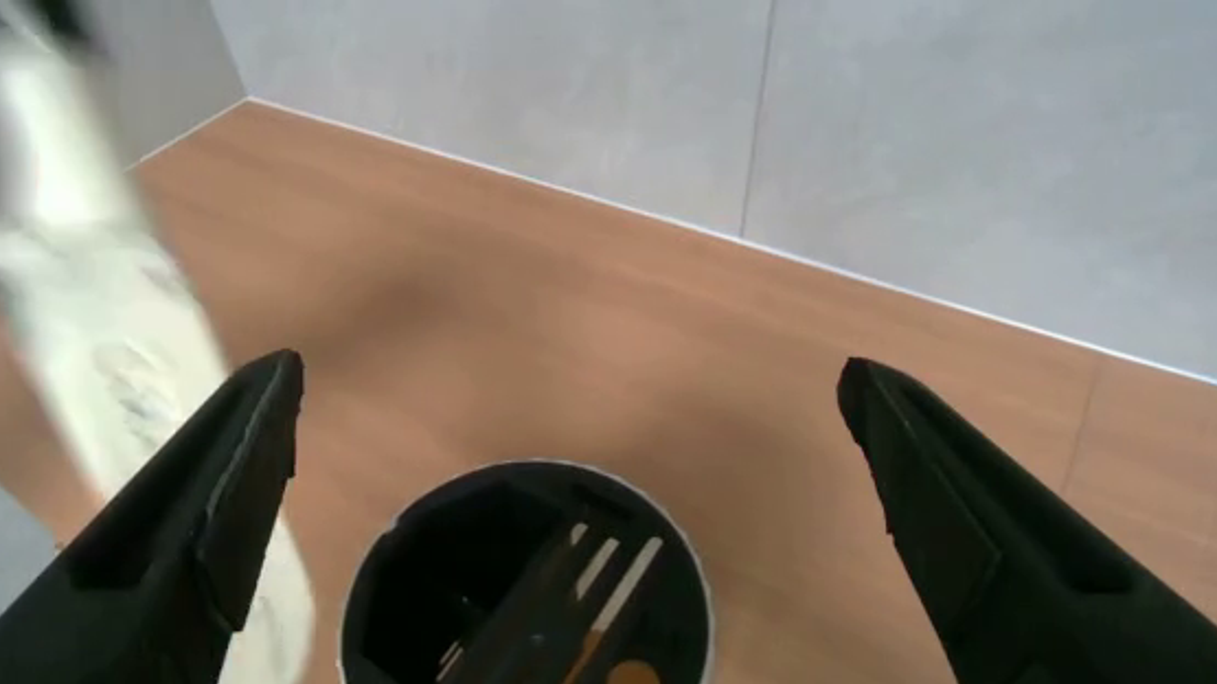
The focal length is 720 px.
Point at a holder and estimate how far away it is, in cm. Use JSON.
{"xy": [527, 636], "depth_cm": 27.1}
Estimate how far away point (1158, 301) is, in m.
0.54
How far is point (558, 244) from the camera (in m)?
0.78
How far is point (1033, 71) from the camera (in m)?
0.48
